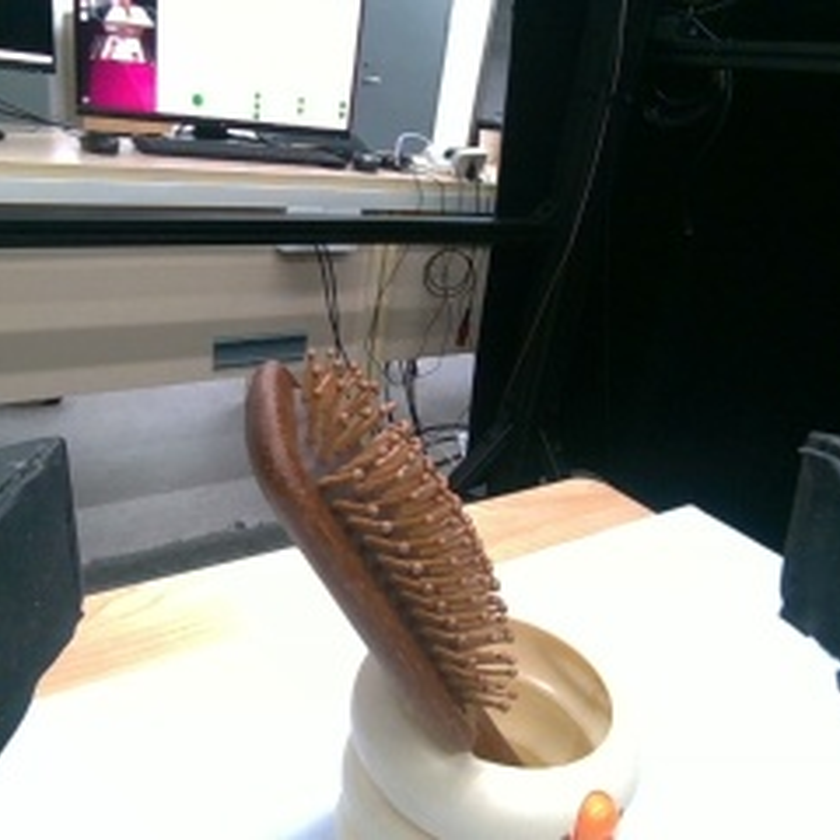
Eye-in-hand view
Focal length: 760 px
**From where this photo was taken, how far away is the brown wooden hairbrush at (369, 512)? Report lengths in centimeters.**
19.2 cm

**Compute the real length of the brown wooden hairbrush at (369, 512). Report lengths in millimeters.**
119 mm

